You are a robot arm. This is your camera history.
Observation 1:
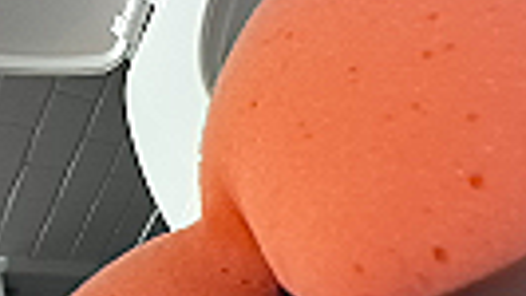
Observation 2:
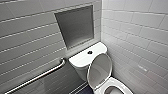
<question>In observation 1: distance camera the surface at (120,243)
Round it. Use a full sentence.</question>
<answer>Looking through the camera, the surface at (120,243) is about 90 centimetres away.</answer>
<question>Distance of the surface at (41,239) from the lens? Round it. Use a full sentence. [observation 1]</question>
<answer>From the lens, the surface at (41,239) is about 76 centimetres away.</answer>
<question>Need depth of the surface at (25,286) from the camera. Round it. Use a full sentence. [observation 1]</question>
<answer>The surface at (25,286) sits 75 centimetres from the camera.</answer>
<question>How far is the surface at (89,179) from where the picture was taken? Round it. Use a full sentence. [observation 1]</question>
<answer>The surface at (89,179) has a depth from the camera of 75 centimetres.</answer>
